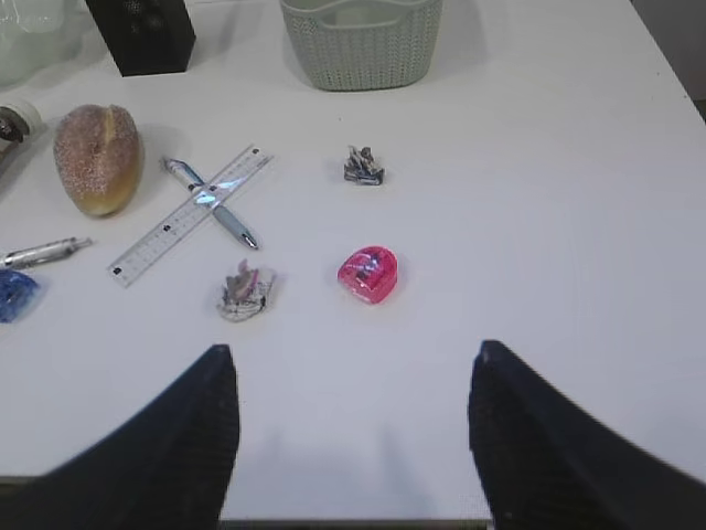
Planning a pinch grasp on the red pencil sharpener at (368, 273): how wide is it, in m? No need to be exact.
Approximately 0.04 metres

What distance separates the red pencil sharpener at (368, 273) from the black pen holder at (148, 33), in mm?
Approximately 366 millimetres

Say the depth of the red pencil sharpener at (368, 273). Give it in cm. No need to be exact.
Approximately 38 centimetres

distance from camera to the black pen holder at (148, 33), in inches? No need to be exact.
Approximately 22 inches

